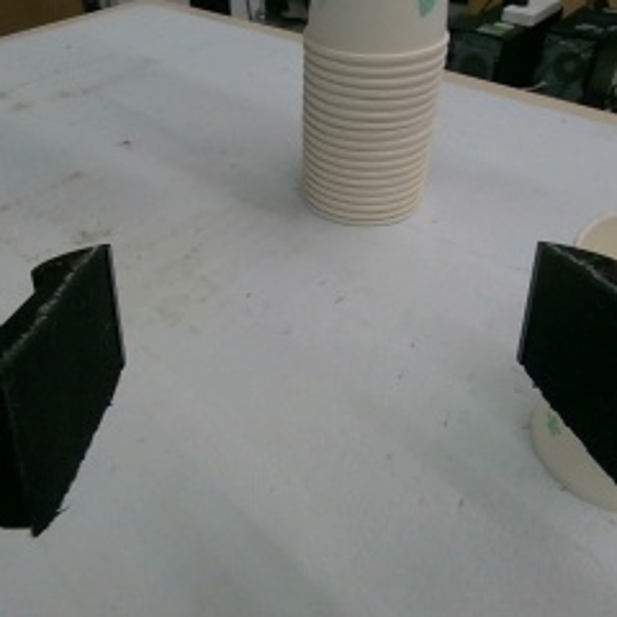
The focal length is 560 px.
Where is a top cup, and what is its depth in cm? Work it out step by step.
Pixel: (358, 26)
Endpoints: (307, 28), (446, 28)
Span in pixels = 446 − 307 = 139 px
Real span ≈ 6.5 cm
Depth = focal length × real span ÷ span in pixels = 560 × 6.5 ÷ 139 = 26.2 cm
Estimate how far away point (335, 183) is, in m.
0.303
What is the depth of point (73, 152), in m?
0.393
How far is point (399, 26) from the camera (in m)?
0.249
